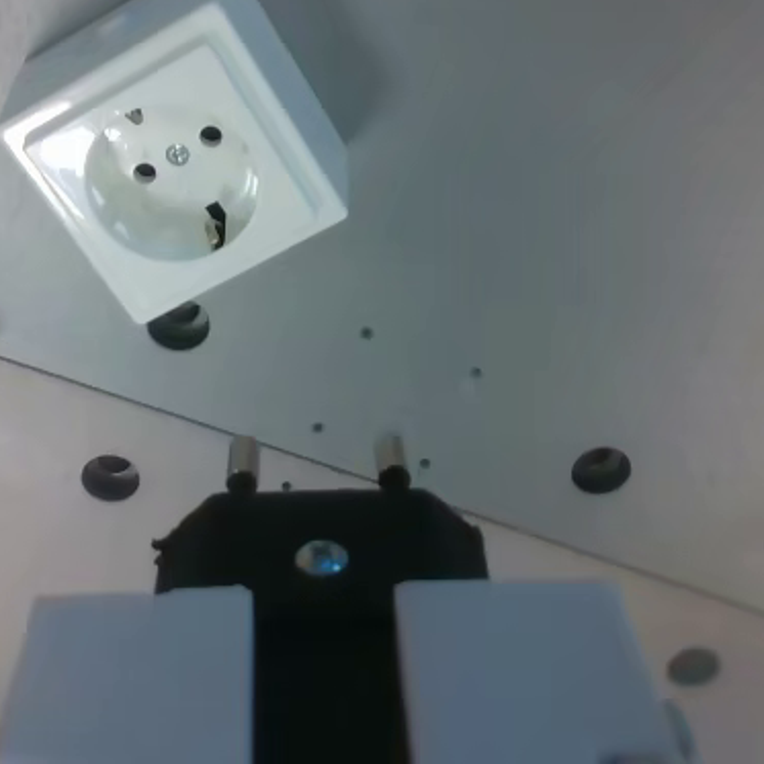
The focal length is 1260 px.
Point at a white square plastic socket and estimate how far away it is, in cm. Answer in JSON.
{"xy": [187, 154], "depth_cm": 30.2}
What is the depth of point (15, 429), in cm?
38.0
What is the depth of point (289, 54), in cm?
32.1
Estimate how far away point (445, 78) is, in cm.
32.6
